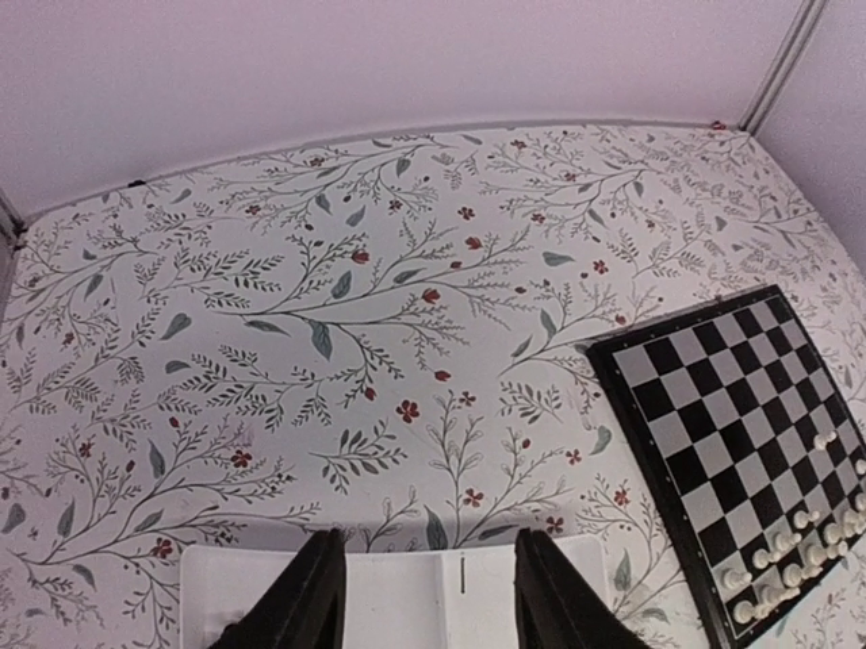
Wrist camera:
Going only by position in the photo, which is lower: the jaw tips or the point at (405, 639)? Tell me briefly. In the photo, the point at (405, 639) appears lower than the jaw tips.
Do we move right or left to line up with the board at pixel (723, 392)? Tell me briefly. Right, I think.
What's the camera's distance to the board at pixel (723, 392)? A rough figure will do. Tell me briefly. About 344 mm from the camera.
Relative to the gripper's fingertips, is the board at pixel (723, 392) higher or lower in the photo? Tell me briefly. The board at pixel (723, 392) is higher in the photo.
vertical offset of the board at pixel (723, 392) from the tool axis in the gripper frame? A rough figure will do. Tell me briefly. The gripper should go 120 mm down.
